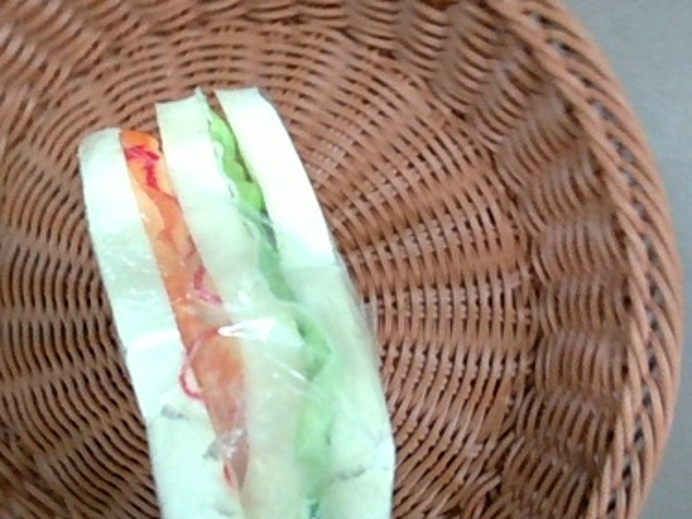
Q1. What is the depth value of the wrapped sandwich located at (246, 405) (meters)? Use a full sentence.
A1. The estimated depth of the wrapped sandwich located at (246, 405) from the camera is 0.132m.

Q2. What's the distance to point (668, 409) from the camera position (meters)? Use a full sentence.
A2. The depth of point (668, 409) is 0.213m.

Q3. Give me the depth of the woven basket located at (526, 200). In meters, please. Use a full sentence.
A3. The range from the camera to the woven basket located at (526, 200) is 0.254m.

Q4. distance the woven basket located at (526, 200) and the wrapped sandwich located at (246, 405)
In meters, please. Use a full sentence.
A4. The Euclidean distance from the woven basket located at (526, 200) to the wrapped sandwich located at (246, 405) measures 0.155m.

